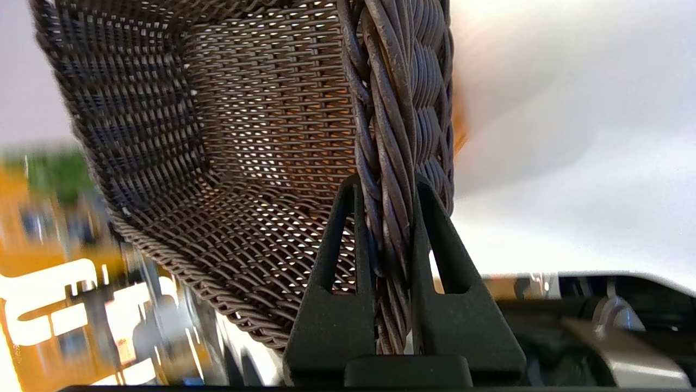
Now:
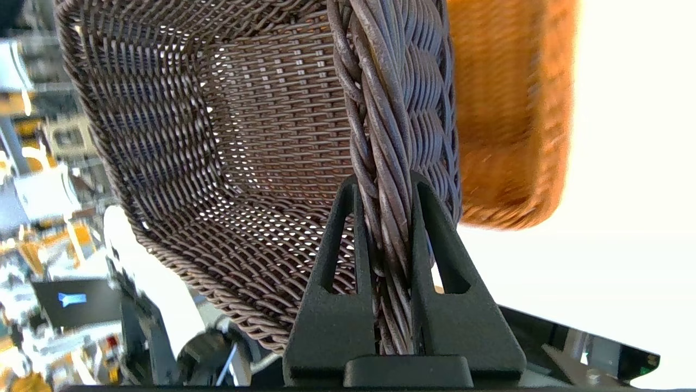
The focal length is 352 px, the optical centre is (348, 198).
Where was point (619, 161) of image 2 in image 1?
[539, 137]
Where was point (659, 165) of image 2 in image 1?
[563, 131]
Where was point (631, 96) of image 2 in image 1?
[526, 92]
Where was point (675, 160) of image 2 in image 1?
[570, 124]
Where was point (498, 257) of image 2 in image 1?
[494, 241]
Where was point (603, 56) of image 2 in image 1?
[500, 73]
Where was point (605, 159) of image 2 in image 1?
[530, 139]
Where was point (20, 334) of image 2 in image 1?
out of view
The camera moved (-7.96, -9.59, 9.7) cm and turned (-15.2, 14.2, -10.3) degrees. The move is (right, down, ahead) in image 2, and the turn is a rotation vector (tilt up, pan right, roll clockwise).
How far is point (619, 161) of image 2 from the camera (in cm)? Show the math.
In image 1: (539, 137)
Lens distortion: small
Without the rotation = (539, 137) rotated by (15.2, -14.2, 10.3) degrees = (462, 73)
Parallax in x = 462 - 619 = -157 px
Pixels from centre = 462 - 348 = 114 px
Depth = (focal length * move right - pixels from centre * move ahead) / parallax = (352 * (-7.96) - 114 * 9.7) / (-157) = (-2801.92 - 1105.8) / (-157) = -3907.72 / (-157) = 24.9 cm
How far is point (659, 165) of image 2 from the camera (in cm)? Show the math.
In image 1: (563, 131)
Lens distortion: small
Without the rotation = (563, 131) rotated by (15.2, -14.2, 10.3) degrees = (483, 73)
Parallax in x = 483 - 659 = -176 px
Pixels from centre = 483 - 348 = 135 px
Depth = (focal length * move right - pixels from centre * move ahead) / parallax = (352 * (-7.96) - 135 * 9.7) / (-176) = (-2801.92 - 1309.5) / (-176) = -4111.42 / (-176) = 23.4 cm
